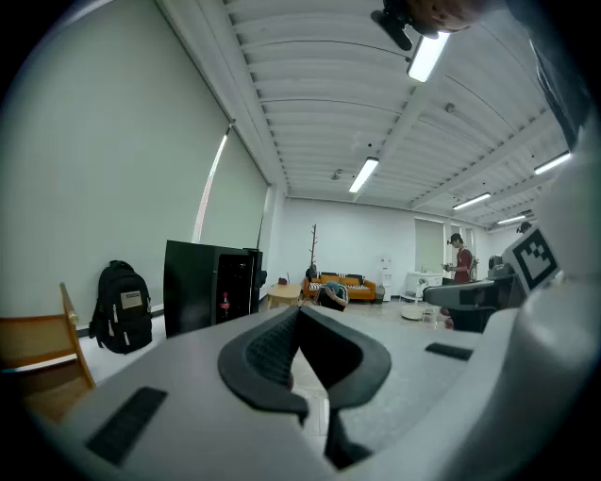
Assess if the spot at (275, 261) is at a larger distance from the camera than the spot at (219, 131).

Yes.

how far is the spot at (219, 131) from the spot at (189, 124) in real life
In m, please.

0.46 m.

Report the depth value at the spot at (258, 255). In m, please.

0.90 m.

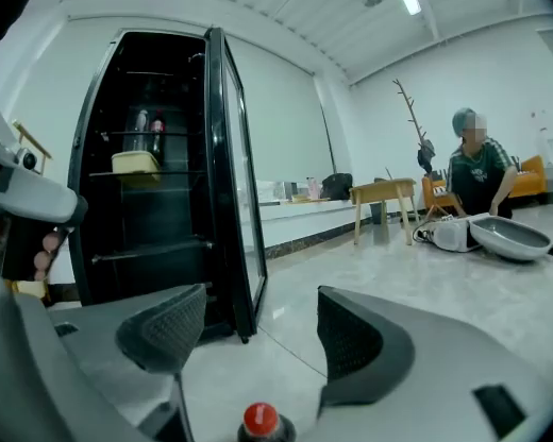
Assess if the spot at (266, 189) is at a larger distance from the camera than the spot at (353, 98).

No.

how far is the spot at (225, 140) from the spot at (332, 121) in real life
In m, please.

2.43 m.

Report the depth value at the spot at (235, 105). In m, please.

0.62 m.

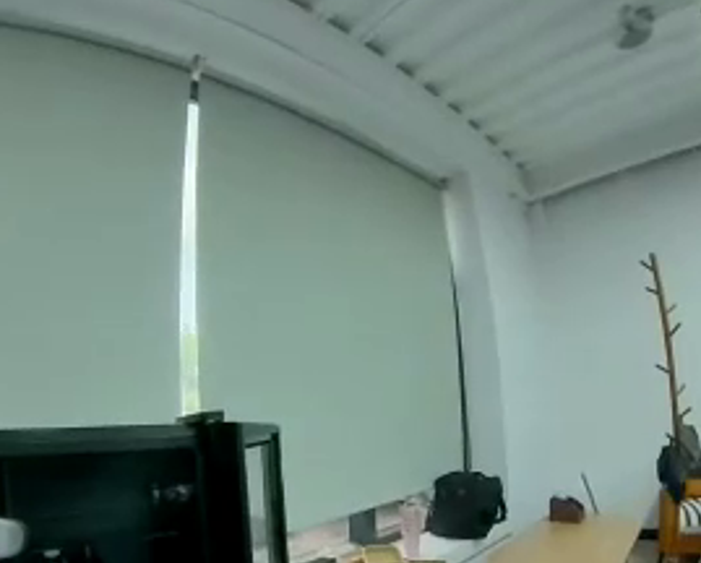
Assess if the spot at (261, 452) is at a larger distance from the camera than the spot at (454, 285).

No.

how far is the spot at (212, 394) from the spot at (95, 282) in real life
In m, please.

0.55 m.

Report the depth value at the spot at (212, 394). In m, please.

1.26 m.

